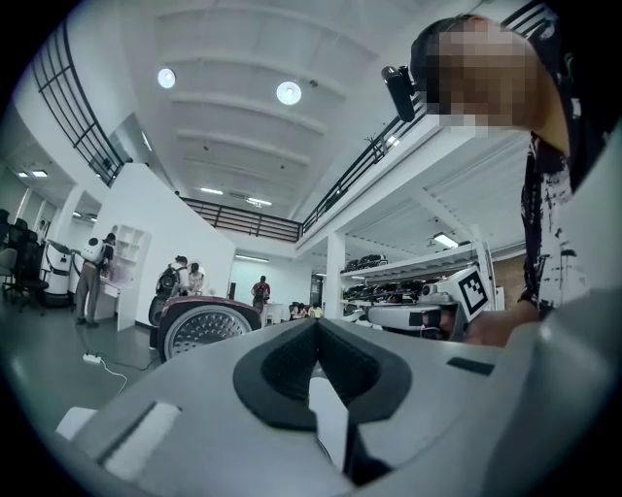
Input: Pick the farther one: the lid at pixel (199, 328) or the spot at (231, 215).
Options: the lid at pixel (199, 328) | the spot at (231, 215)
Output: the spot at (231, 215)
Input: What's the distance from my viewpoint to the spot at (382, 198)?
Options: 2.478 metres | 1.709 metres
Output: 1.709 metres
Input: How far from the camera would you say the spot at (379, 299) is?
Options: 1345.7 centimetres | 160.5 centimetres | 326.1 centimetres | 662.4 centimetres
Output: 160.5 centimetres
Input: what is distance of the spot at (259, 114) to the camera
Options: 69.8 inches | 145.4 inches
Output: 145.4 inches
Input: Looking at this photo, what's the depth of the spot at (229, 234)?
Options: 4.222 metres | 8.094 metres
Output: 4.222 metres
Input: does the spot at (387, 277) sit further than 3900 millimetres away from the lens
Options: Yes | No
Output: No
